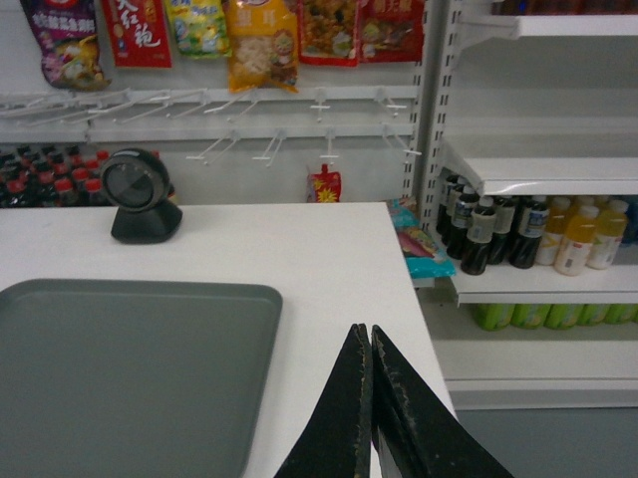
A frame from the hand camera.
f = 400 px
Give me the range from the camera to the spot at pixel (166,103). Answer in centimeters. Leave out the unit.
101.9
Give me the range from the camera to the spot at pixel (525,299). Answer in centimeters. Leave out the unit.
98.7
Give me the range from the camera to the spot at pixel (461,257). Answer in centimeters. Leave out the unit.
105.9
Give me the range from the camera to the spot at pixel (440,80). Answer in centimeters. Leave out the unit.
102.7
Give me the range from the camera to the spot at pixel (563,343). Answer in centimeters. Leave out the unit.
117.0
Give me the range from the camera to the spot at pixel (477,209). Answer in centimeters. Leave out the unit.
96.4
